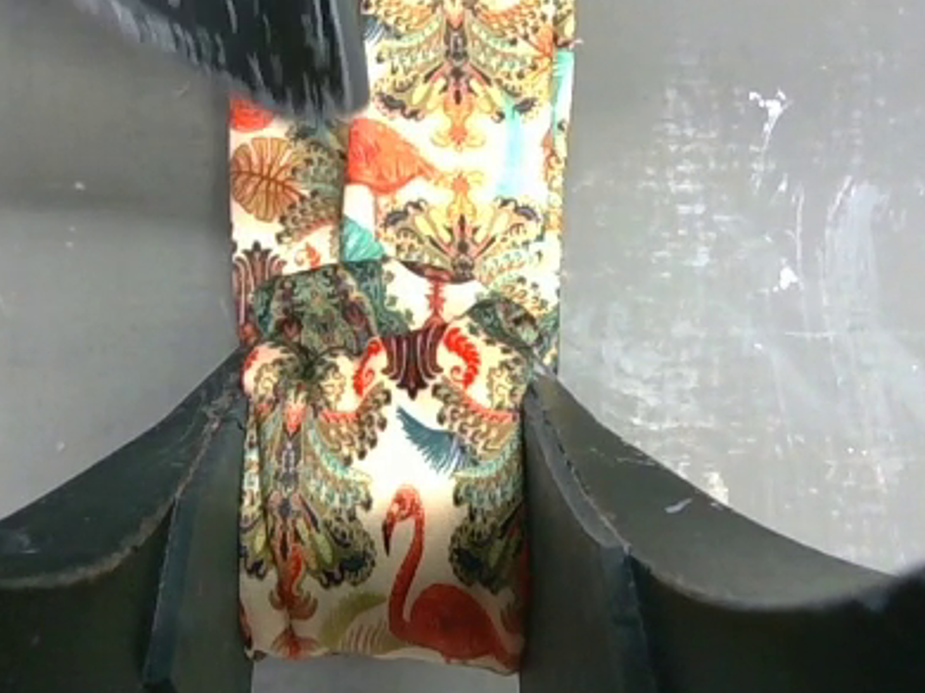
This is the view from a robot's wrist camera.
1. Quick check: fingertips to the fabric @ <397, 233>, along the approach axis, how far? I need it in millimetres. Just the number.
15
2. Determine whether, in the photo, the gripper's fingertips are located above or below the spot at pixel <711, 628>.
Above
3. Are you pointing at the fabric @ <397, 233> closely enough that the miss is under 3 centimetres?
Yes
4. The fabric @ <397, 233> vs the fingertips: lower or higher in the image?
Higher
